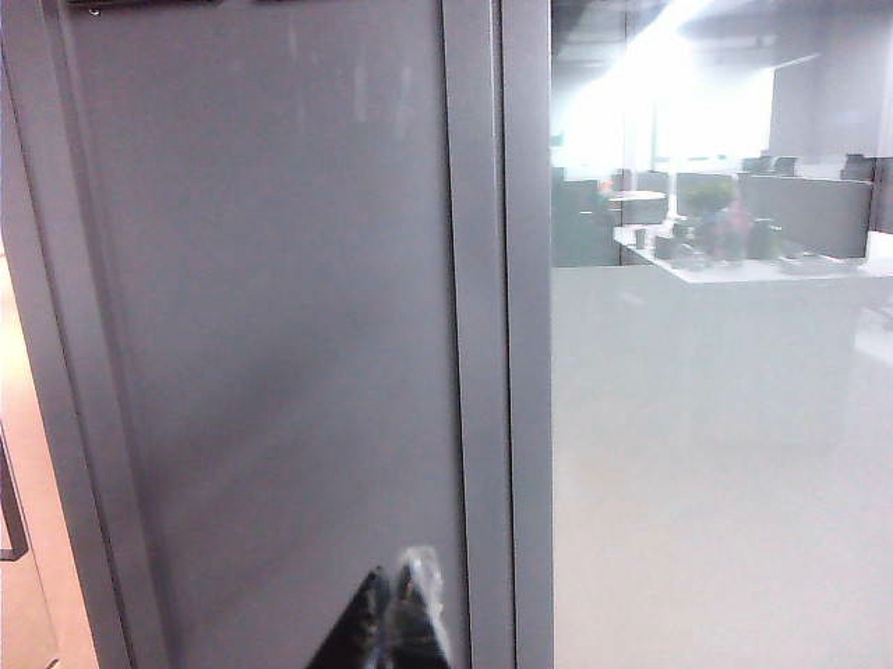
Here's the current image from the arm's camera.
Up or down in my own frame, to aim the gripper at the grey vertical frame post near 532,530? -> down
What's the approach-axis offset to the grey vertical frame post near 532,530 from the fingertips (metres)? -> about 0.216m
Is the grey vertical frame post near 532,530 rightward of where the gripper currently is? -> yes
